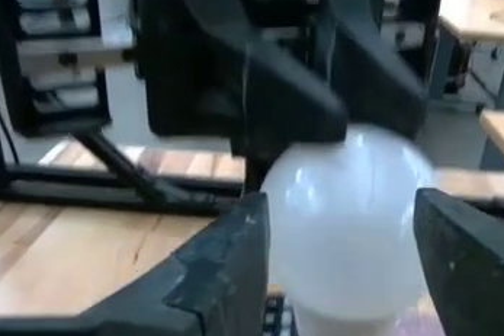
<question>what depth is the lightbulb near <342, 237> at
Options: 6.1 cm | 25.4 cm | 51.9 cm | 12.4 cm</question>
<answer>12.4 cm</answer>
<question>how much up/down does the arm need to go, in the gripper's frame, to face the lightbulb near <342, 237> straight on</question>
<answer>1.3 cm down</answer>
